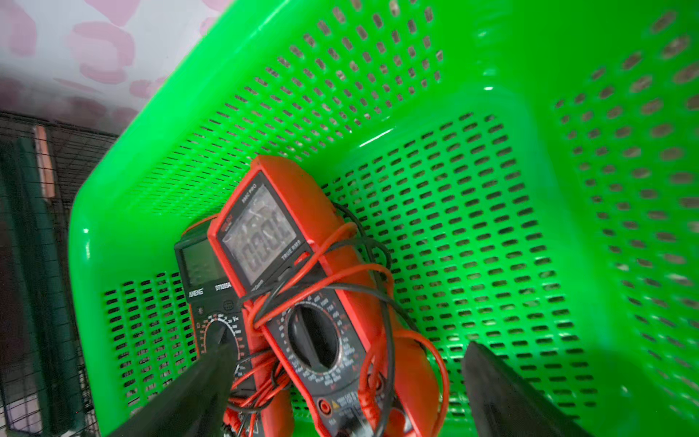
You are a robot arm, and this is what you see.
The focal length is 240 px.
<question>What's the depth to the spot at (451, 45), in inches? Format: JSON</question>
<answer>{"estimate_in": 4.5}</answer>
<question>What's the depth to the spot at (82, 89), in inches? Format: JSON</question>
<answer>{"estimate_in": 10.9}</answer>
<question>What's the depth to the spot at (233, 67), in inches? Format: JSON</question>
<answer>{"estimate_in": 4.1}</answer>
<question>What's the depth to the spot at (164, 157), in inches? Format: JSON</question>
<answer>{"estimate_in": 5.7}</answer>
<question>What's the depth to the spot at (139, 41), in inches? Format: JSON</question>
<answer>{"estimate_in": 9.9}</answer>
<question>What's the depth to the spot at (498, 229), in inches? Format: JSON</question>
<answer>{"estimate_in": 5.5}</answer>
